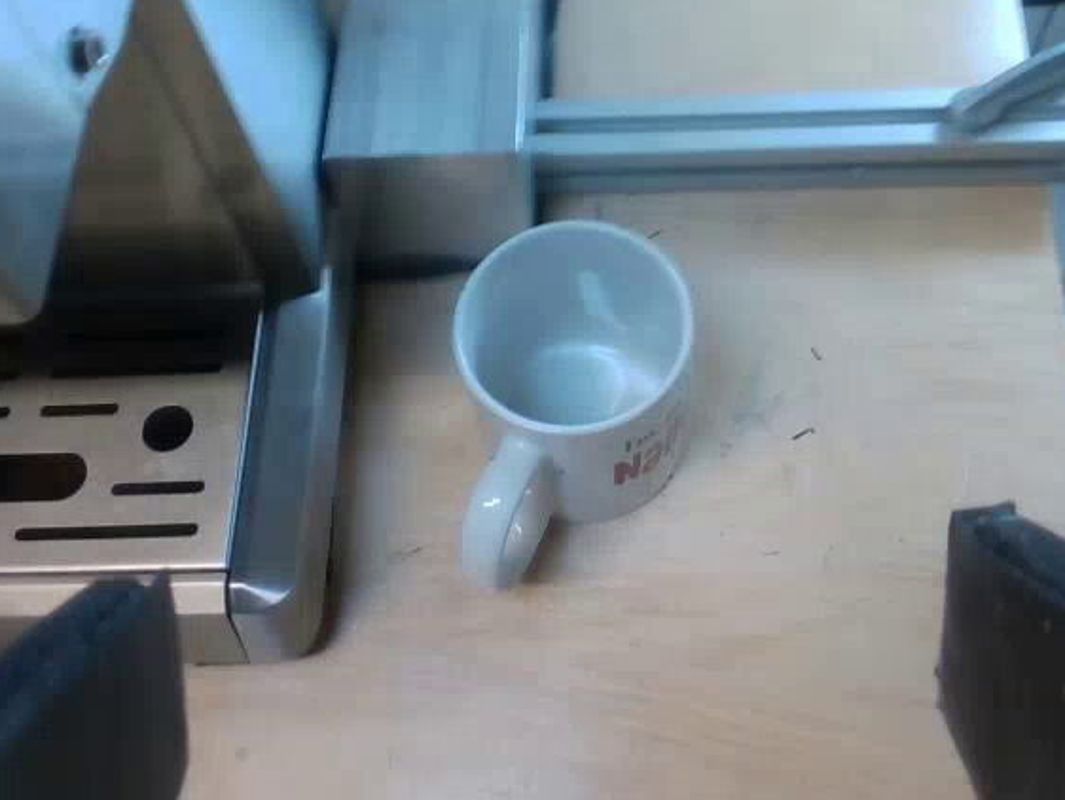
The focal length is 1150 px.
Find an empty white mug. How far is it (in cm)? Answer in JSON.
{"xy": [575, 355], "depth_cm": 46.2}
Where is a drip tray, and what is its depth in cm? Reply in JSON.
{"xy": [281, 459], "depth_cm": 42.0}
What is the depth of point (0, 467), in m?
0.428
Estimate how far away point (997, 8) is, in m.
0.554
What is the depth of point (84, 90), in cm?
26.9
